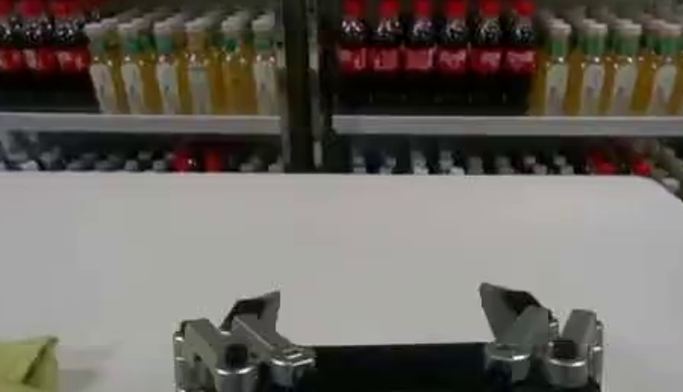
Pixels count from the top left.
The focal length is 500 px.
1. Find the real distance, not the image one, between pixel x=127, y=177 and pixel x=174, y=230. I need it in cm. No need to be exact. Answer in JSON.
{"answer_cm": 17}
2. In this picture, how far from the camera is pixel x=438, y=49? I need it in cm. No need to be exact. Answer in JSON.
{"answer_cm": 106}
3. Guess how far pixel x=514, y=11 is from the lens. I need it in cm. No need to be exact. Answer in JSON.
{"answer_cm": 102}
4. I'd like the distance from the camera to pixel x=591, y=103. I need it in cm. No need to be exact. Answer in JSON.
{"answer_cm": 105}
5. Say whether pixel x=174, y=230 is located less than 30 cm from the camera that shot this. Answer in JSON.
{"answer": false}
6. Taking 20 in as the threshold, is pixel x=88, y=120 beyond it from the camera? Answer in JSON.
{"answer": true}
